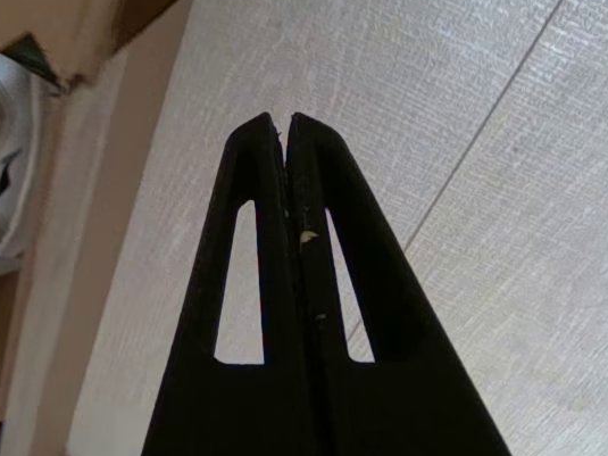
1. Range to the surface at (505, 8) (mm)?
263 mm
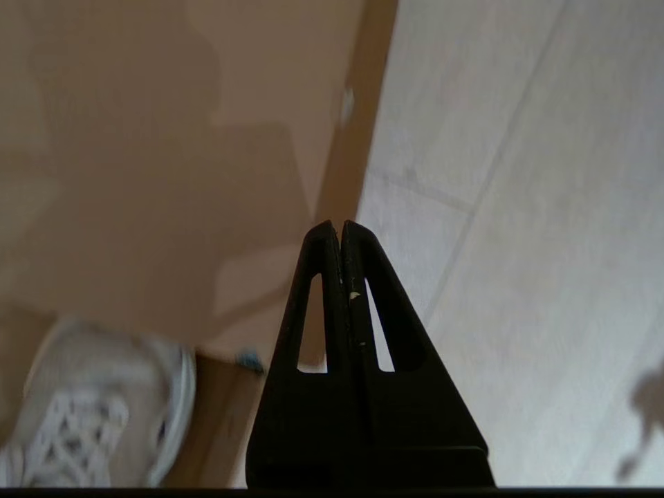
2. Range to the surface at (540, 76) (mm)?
318 mm
